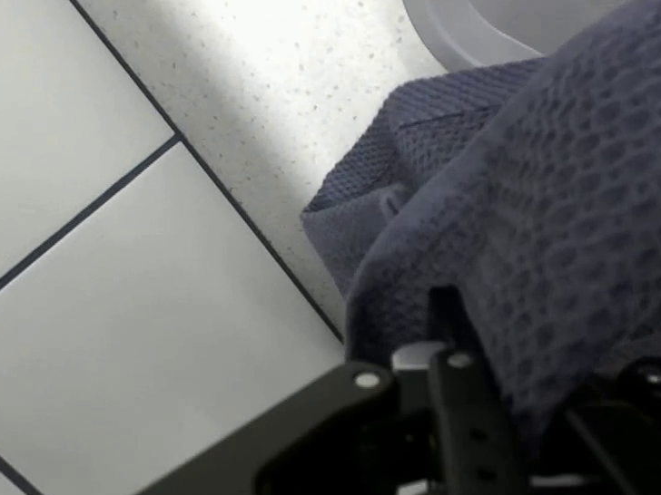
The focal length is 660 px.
The z-distance from the camera to the point at (x=247, y=465) is 9.6 centimetres.
From the lens, the point at (x=81, y=39) is about 38.4 centimetres away.
The camera is separated from the point at (x=37, y=24) by 36.8 centimetres.
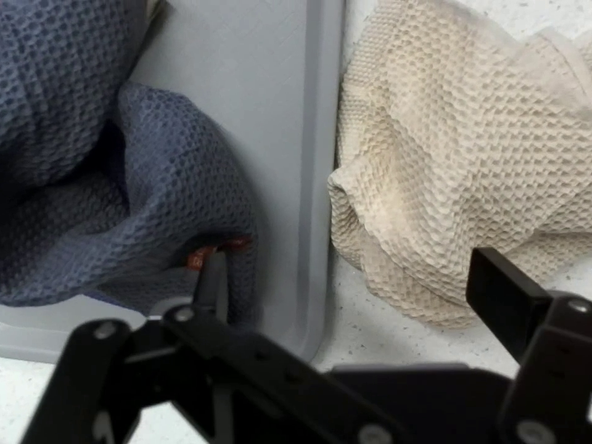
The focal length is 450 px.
The z-distance from the camera to the crumpled grey-blue cloth @ (x=184, y=166) is 21.1 centimetres.
From the lens, the grey tray @ (x=271, y=79) is about 27.2 centimetres away.
The camera is separated from the beige cloth @ (x=487, y=160) by 21.1 centimetres.
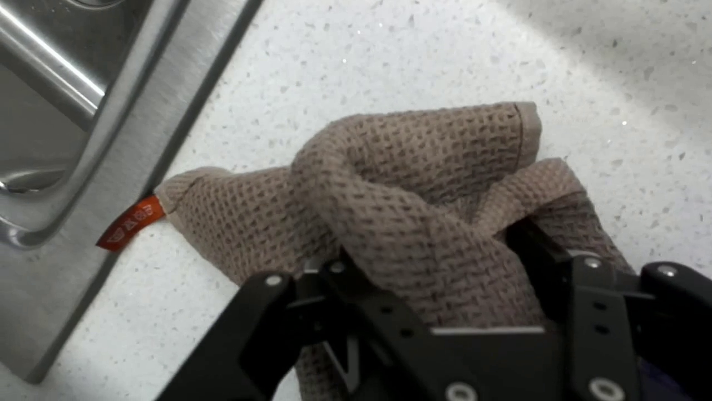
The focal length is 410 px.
The z-distance from the camera to the brown woven cloth @ (x=390, y=223) is 11.8 centimetres.
From the lens, the point at (x=69, y=310) is about 23.7 centimetres away.
The camera is separated from the point at (x=688, y=23) by 14.5 centimetres.
